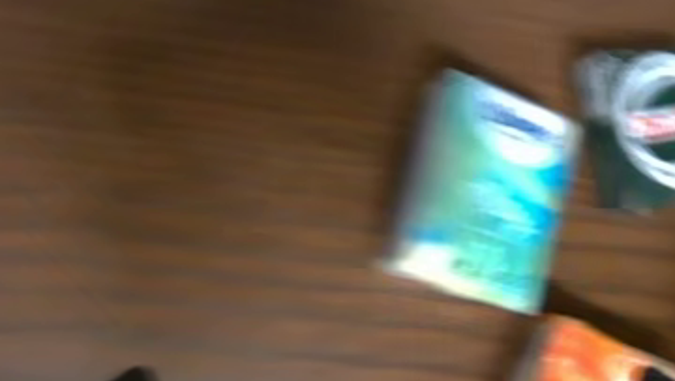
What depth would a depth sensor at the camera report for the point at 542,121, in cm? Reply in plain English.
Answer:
Its depth is about 21.6cm.
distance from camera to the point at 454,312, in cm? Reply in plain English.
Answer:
The camera is 23.1cm from the point at 454,312.
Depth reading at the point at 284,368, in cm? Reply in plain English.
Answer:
I'd say 21.5cm.
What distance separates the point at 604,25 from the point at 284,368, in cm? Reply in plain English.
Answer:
I get 19.9cm.
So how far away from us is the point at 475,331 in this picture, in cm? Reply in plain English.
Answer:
About 23.2cm from the camera.
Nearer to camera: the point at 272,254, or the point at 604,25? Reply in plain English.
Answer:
The point at 272,254 is nearer the lens.
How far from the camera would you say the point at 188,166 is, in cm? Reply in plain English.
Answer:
21.4cm from the camera.
